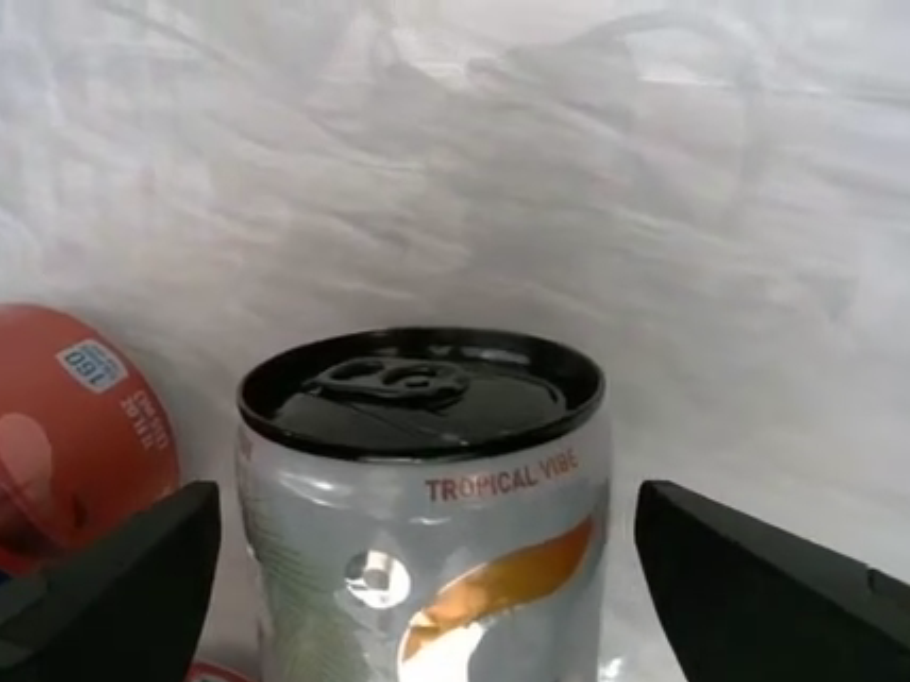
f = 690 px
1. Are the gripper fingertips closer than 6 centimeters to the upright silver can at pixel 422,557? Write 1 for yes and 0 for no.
1
